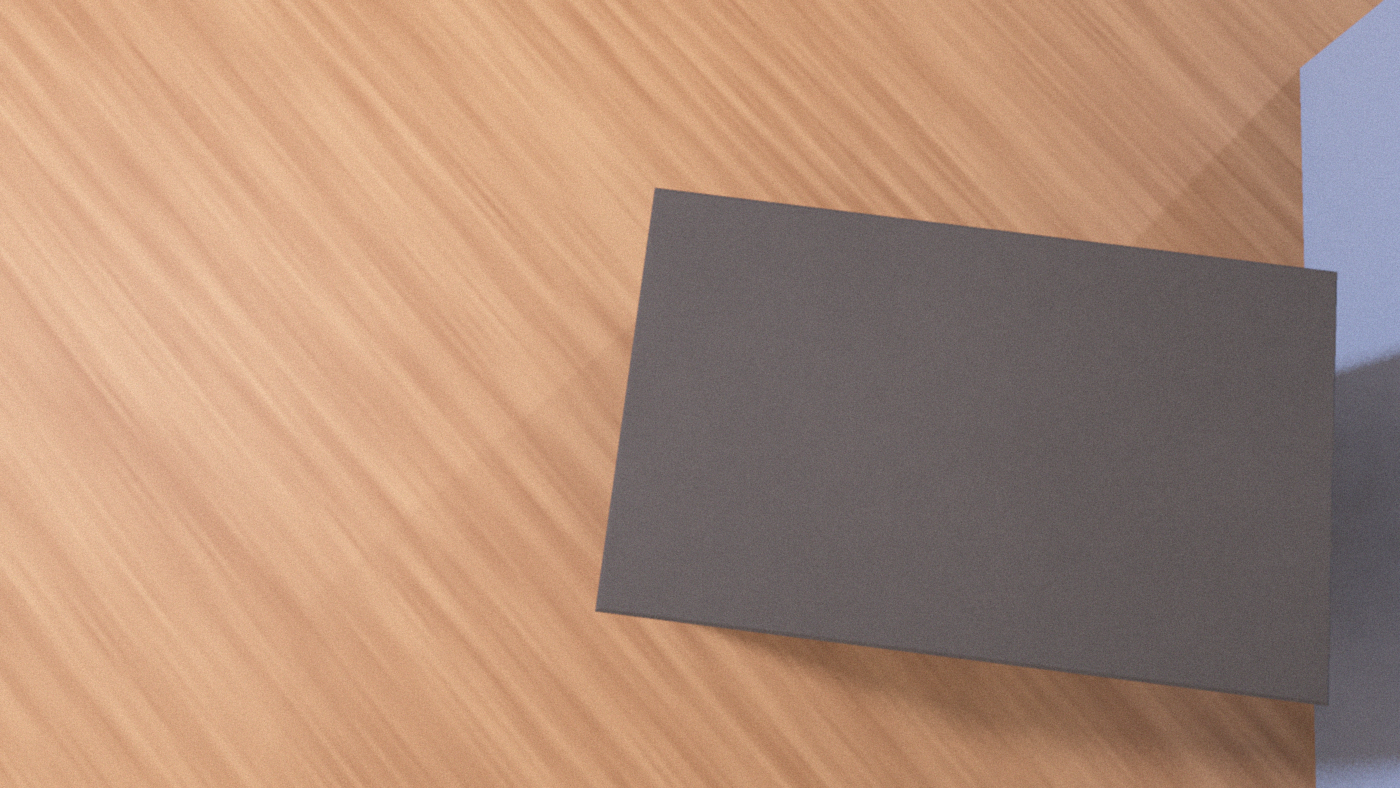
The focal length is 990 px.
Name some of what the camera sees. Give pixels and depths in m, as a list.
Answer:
- box [979,446]: 0.190 m

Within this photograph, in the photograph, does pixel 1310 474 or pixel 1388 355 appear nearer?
pixel 1310 474

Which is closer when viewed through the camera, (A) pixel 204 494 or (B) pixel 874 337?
(B) pixel 874 337

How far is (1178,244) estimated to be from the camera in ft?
0.934

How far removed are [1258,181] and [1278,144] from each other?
0.013 meters

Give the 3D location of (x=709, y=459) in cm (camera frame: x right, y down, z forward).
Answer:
(0.2, 1.2, 18.9)

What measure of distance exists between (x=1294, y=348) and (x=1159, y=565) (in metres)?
0.051

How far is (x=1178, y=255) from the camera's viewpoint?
0.646ft

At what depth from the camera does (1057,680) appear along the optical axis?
0.867ft

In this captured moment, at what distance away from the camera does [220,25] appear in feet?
0.963

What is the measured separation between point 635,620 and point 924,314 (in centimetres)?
12.1

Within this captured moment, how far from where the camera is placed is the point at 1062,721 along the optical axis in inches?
10.34

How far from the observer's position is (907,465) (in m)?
0.189

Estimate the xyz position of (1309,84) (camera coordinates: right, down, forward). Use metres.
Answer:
(0.177, -0.090, 0.289)

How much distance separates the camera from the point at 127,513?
10.61 inches

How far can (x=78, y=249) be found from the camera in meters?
0.282

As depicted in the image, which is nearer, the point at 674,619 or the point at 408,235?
the point at 674,619

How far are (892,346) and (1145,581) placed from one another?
64 mm
